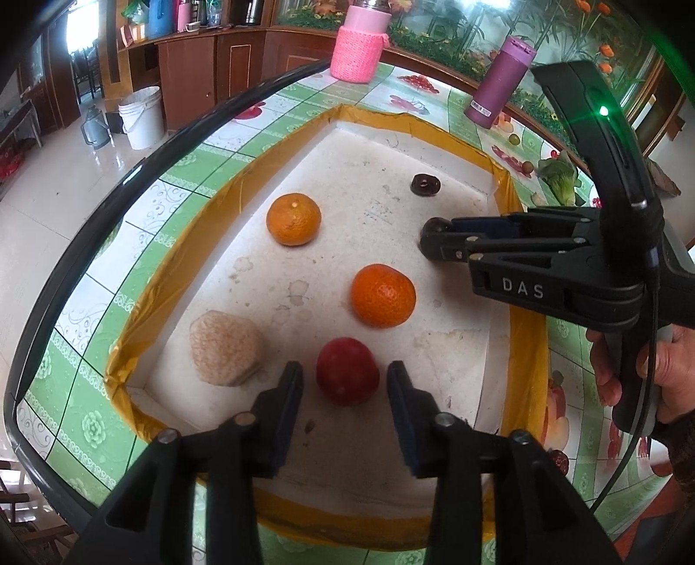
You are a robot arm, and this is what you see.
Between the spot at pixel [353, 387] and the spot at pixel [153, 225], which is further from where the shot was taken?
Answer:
spot at pixel [153, 225]
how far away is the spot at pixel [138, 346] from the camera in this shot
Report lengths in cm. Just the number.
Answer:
9.3
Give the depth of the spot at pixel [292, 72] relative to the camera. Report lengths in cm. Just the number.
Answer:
29.9
